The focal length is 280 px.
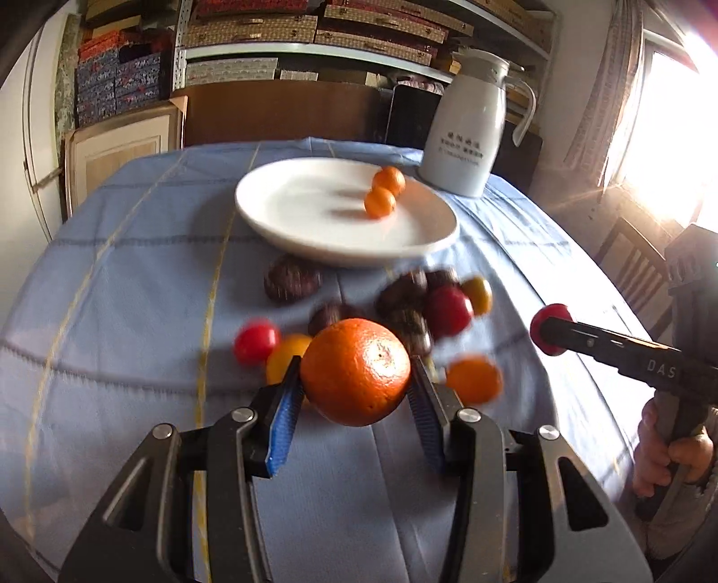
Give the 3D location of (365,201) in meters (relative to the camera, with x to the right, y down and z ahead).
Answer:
(0.012, -0.111, 0.311)

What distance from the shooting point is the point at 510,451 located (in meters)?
0.06

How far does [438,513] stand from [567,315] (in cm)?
15.2

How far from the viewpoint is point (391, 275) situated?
10.13 inches

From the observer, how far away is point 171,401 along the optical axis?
0.14 m

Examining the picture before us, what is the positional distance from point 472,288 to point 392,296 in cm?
7.4

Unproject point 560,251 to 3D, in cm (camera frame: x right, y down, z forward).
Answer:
(37.2, -8.0, 39.5)

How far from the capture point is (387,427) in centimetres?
15.4

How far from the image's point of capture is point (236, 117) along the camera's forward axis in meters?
0.88

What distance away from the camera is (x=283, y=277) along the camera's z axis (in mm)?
202

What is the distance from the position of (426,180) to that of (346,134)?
0.76 metres

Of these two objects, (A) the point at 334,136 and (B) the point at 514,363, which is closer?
(B) the point at 514,363

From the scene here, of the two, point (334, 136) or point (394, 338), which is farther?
point (334, 136)

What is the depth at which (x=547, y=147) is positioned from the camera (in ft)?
3.72

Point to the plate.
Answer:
[287, 224]

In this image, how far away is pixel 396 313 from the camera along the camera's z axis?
0.618 ft

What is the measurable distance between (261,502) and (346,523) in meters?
0.05

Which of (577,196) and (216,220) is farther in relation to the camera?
(577,196)

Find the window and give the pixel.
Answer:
[673,148]
